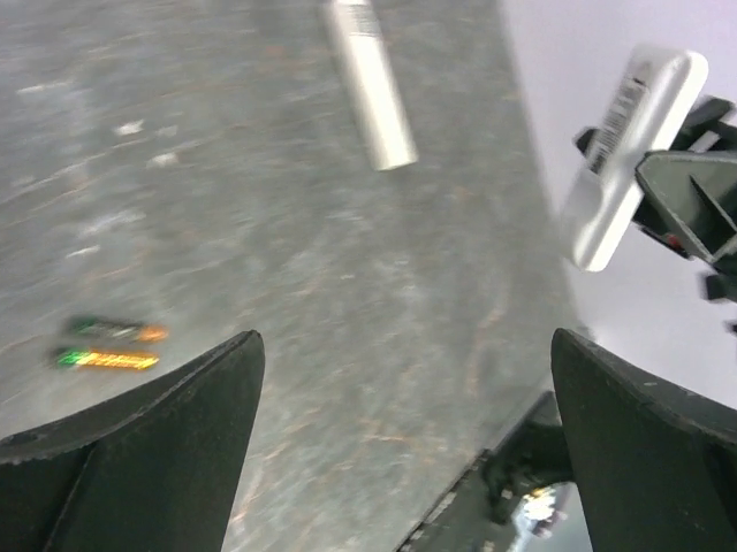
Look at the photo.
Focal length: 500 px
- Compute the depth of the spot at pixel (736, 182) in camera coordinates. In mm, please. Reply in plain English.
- The image puts the spot at pixel (736, 182) at a depth of 268 millimeters.
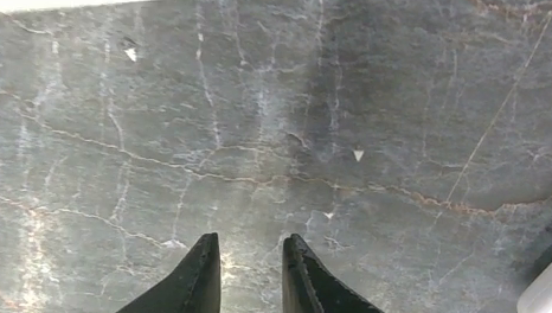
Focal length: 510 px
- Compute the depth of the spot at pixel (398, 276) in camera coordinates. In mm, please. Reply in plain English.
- The image puts the spot at pixel (398, 276) at a depth of 180 millimeters.
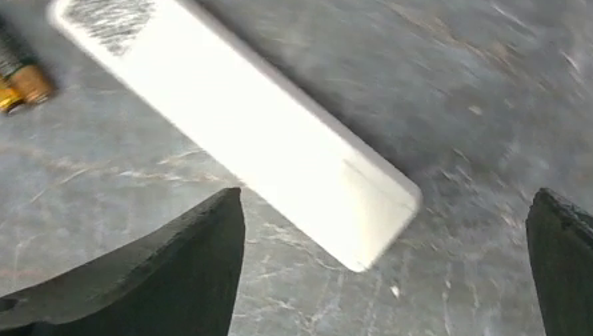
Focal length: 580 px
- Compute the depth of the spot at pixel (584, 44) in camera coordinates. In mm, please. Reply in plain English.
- The image puts the spot at pixel (584, 44) at a depth of 189 millimeters.
